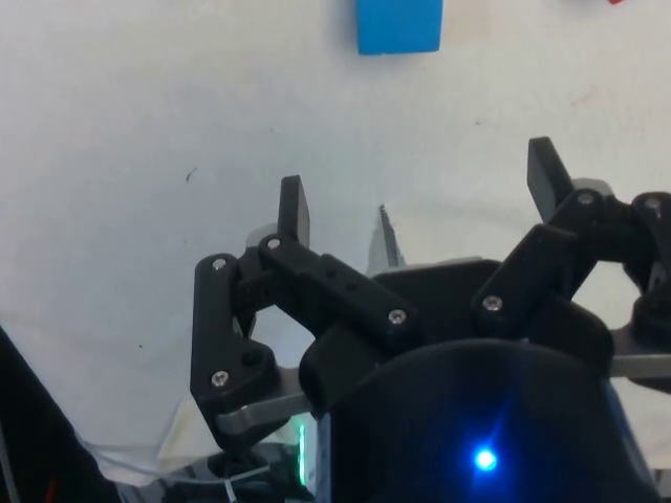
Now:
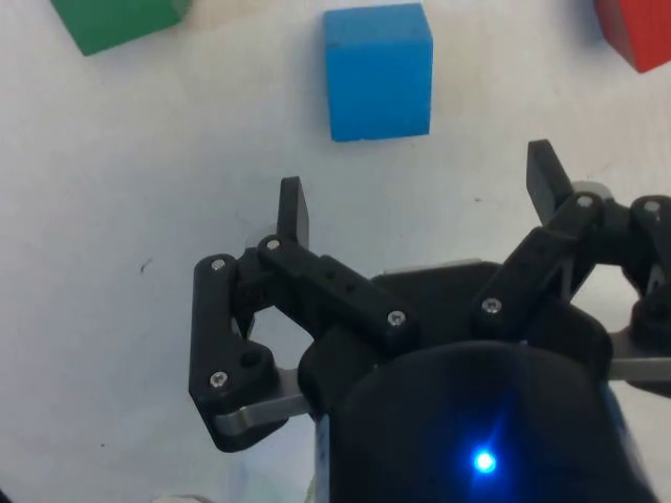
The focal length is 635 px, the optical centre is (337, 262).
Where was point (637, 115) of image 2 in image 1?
[618, 49]
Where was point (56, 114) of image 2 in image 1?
[126, 32]
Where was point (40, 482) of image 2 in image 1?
[82, 383]
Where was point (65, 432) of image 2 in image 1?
[109, 333]
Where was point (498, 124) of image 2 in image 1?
[499, 53]
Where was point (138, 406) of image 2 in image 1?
[176, 310]
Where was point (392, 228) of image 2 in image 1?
[405, 148]
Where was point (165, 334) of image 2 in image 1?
[203, 242]
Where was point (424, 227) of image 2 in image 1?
[432, 148]
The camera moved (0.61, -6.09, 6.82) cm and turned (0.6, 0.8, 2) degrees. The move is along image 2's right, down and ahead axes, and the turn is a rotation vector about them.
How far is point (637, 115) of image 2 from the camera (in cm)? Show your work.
Match in image 1: (618, 49)
Lens distortion: small
With the camera's turn undone = (618, 49) rotated by (-0.6, -0.8, -2) degrees = (599, 48)
Disparity in y = 48 - 115 = -67 px
Pixels from centre = 48 - 262 = -214 px
Depth = (focal length × move down - pixels from centre × move ahead) / disparity = (635 × (-6.09) - (-214) × 6.82) / (-67) = (-3867.15 - (-1459.48)) / (-67) = -2407.67 / (-67) = 35.9 cm
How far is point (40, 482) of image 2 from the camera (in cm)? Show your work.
Match in image 1: (82, 383)
Lens distortion: small
With the camera's turn undone = (82, 383) rotated by (-0.6, -0.8, -2) degrees = (76, 400)
Disparity in y = 400 - 482 = -82 px
Pixels from centre = 400 - 262 = 138 px
Depth = (focal length × move down - pixels from centre × move ahead) / disparity = (635 × (-6.09) - 138 × 6.82) / (-82) = (-3867.15 - 941.16) / (-82) = -4808.31 / (-82) = 58.6 cm
